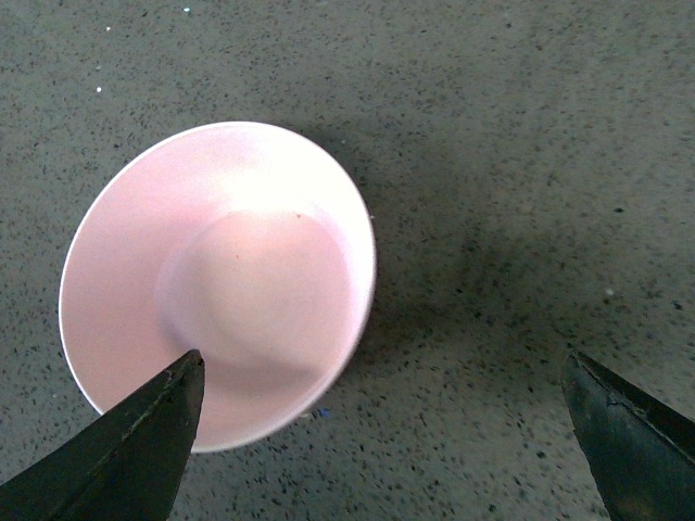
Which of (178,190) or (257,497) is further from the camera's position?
(178,190)

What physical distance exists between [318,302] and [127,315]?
83mm

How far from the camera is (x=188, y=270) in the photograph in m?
0.204

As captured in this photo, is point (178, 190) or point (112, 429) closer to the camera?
point (112, 429)

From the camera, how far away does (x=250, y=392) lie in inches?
7.06

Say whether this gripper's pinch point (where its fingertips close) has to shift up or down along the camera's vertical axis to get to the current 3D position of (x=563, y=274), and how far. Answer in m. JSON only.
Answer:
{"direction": "up", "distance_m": 0.019}

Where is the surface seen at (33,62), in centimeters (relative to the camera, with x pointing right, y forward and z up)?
(-20.3, 27.6, 13.1)

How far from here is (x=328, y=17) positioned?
24.3 cm

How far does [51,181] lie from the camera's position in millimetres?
239

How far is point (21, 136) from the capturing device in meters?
0.255

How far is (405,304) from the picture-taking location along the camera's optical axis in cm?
18.2

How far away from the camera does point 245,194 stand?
201mm

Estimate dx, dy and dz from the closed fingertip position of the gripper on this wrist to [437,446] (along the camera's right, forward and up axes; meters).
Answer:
(0.026, 0.063, -0.046)

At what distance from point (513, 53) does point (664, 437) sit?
0.650 ft

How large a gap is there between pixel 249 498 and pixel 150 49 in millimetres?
255

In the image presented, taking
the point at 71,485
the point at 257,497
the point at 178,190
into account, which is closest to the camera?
the point at 71,485

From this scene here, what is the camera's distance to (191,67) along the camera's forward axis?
0.816ft

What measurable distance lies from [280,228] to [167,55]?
0.143m

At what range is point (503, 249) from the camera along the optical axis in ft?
0.599

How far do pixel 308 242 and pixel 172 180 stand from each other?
6.5 centimetres

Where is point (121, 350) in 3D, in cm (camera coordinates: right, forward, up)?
(-9.1, 17.3, -3.4)

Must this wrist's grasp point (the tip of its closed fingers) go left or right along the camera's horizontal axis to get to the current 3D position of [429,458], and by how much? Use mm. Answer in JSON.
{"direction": "right", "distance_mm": 23}

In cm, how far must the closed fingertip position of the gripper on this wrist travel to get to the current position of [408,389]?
7.8

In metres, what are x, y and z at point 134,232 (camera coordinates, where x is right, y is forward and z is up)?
(-0.093, 0.187, 0.014)

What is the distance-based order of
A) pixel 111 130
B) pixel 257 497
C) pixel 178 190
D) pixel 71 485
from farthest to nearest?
pixel 111 130 > pixel 178 190 > pixel 257 497 > pixel 71 485

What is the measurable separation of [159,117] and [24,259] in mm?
103
